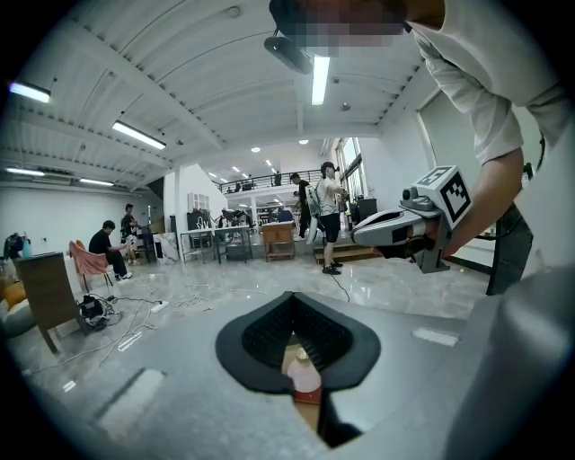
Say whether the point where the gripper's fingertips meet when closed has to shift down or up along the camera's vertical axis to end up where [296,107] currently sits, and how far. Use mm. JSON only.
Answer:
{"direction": "up", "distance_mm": 2075}

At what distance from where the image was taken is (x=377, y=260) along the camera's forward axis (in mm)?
1933

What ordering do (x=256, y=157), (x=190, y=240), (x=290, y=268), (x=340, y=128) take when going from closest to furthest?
(x=290, y=268) < (x=340, y=128) < (x=190, y=240) < (x=256, y=157)

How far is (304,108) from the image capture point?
1963 mm

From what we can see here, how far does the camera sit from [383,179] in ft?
9.035

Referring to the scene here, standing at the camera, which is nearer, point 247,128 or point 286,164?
point 247,128

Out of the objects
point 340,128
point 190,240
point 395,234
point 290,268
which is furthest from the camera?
point 190,240

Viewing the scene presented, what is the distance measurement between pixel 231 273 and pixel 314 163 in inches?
168.45

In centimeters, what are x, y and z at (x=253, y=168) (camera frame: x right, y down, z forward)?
(-126.6, -209.5, 446.6)

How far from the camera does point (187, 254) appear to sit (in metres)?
2.742

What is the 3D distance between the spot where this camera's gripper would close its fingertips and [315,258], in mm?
2321

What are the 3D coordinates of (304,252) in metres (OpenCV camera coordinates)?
(0.305, 0.517, 2.843)

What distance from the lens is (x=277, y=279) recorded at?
171.5 cm

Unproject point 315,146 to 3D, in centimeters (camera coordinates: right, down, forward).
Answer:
(92.6, -288.8, 436.7)

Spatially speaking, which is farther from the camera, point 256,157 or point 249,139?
point 256,157

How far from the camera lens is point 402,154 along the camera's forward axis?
1.995 m

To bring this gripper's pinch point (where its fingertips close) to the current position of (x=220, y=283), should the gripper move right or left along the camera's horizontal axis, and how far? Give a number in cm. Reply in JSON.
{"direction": "left", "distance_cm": 94.6}

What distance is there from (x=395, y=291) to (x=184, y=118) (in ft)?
11.959

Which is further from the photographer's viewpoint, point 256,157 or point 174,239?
point 256,157

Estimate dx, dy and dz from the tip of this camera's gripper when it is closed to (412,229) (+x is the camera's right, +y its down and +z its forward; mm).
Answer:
(170, -51, 46)

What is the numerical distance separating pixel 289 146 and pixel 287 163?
2.053ft

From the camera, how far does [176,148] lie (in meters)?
2.380

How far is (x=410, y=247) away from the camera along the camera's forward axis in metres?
0.174

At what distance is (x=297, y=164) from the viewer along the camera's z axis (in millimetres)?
4499

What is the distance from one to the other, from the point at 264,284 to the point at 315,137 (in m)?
2.985

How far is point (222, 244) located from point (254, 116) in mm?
2814

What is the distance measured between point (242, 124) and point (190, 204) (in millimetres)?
2857
